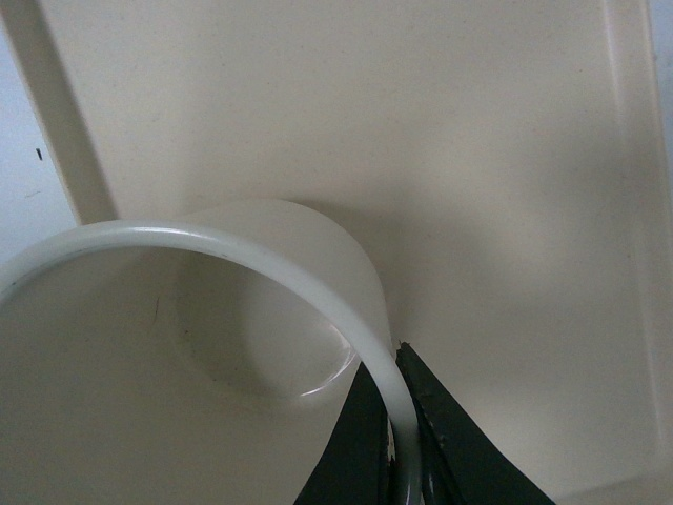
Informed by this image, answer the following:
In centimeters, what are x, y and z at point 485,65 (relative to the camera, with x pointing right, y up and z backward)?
(5.6, 7.3, -15.8)

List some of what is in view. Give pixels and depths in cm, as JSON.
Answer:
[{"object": "plate", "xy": [484, 159], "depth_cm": 16.3}]

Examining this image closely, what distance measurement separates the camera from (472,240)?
16.9cm

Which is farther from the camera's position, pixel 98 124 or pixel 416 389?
pixel 98 124

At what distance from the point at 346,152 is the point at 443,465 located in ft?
0.400

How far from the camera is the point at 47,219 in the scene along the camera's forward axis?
16.3 cm

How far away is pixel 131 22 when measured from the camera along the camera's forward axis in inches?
5.92

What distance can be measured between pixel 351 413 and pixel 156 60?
5.75 inches

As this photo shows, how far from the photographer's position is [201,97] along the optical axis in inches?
6.17

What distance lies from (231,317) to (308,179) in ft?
0.199

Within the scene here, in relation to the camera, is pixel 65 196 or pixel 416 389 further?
pixel 65 196

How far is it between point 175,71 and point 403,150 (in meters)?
0.091

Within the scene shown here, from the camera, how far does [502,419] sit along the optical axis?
183 mm

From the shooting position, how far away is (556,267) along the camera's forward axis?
0.564 feet

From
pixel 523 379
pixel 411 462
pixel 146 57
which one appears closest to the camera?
pixel 411 462

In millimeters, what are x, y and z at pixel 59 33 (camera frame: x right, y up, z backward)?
(-101, 82, -151)

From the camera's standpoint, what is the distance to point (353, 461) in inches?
2.51

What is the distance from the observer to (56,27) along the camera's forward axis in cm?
15.1
